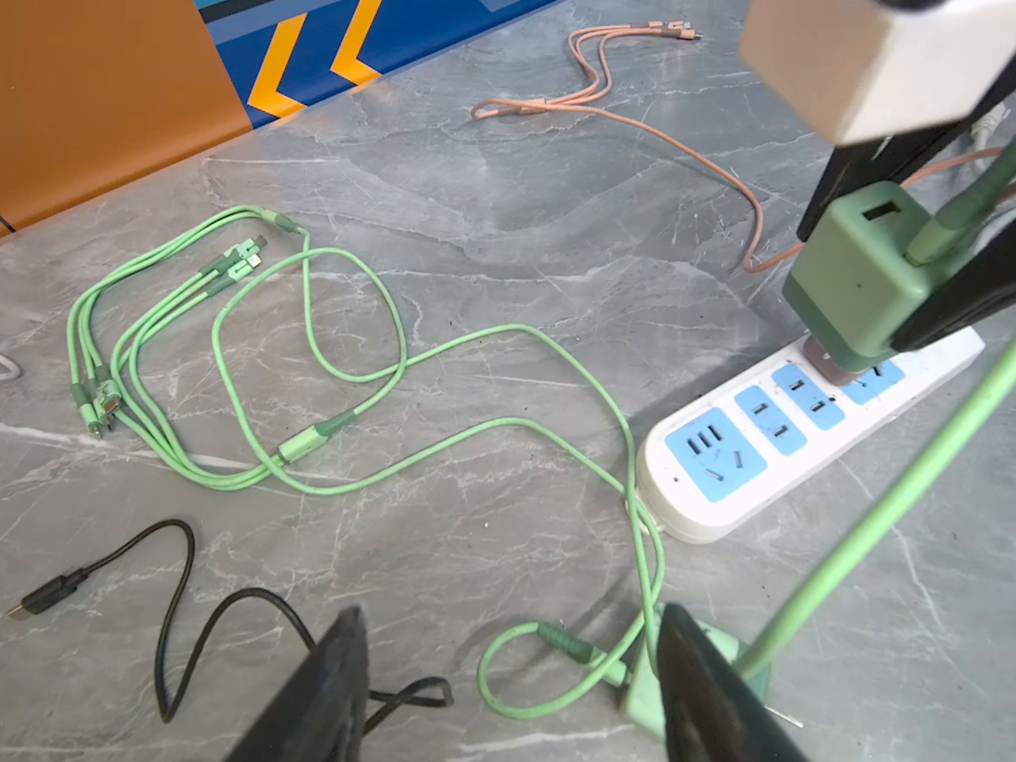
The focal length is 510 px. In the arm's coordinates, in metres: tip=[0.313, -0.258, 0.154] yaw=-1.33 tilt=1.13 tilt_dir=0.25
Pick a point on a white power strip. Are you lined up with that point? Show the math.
White power strip: at (775, 424)
Spot straight below the gripper: (525, 701)
Offset right in the picture ≈ 0.119 m
Offset up in the picture ≈ 0.099 m
Picture right, in the arm's axes = (cos(yaw), sin(yaw)) = (cos(-1.33), sin(-1.33)) = (0.238, -0.971)
Picture up, in the arm's axes = (-sin(yaw), cos(yaw)) = (0.971, 0.238)
Move = offset right · picture right + offset up · picture up = 0.119 · (0.238, -0.971) + 0.099 · (0.971, 0.238) = (0.124, -0.092) m
Goal = tip + move = (0.313, -0.258) + (0.124, -0.092) = (0.437, -0.350) m
Distance to move = √(0.124² + (-0.092)²) = 0.154 m
Lined up (within 0.02 m)? 0.154 ≥ 0.02, so no
